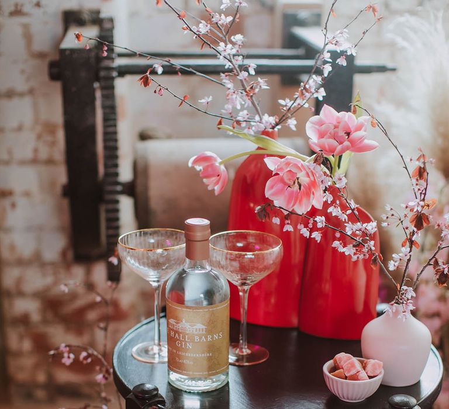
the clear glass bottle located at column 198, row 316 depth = 1.21m.
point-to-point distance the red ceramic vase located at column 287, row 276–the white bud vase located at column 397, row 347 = 0.23m.
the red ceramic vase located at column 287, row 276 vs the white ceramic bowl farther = The red ceramic vase.
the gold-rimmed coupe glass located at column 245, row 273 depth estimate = 1.27m.
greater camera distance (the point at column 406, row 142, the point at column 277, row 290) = The point at column 406, row 142.
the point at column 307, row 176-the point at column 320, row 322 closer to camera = The point at column 307, row 176.
